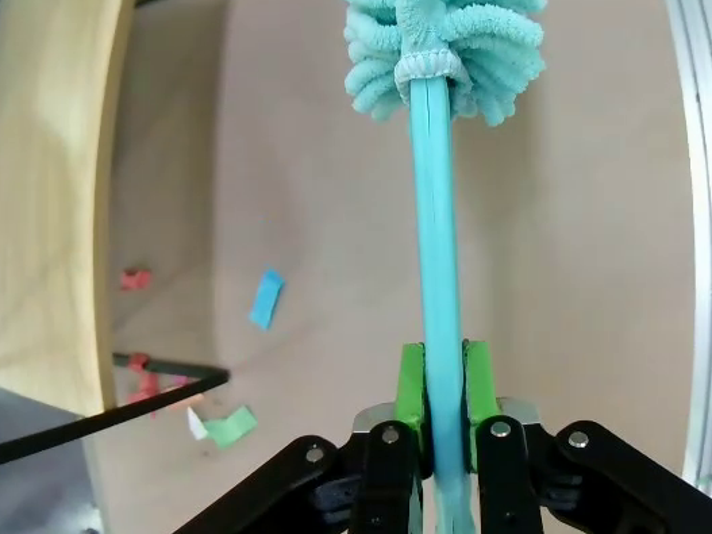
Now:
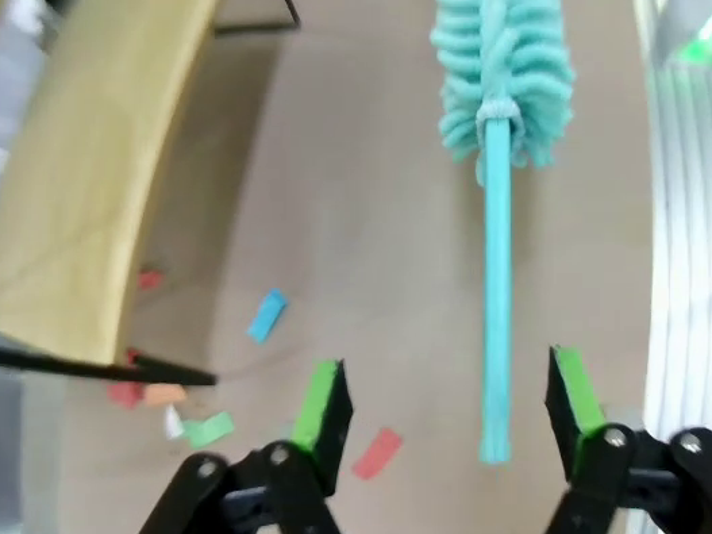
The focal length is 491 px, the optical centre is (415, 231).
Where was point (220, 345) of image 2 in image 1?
[225, 337]
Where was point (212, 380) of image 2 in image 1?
[225, 375]
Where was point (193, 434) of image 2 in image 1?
[217, 434]
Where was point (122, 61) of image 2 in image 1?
[45, 70]
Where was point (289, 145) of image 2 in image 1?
[257, 103]
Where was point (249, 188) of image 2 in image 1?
[223, 160]
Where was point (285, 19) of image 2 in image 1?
out of view
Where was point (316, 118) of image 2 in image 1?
[281, 66]
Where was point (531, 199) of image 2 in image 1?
[541, 120]
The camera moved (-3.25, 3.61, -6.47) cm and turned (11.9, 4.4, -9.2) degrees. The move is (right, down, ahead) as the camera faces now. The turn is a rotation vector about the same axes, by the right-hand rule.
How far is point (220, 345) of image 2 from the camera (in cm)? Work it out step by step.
Same point in image 1: (225, 337)
Lens distortion: too large to triangulate
Depth by eye ≈ 43.6 cm
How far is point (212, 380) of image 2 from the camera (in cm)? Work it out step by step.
Same point in image 1: (225, 375)
Lens distortion: too large to triangulate
Depth by eye ≈ 42.0 cm
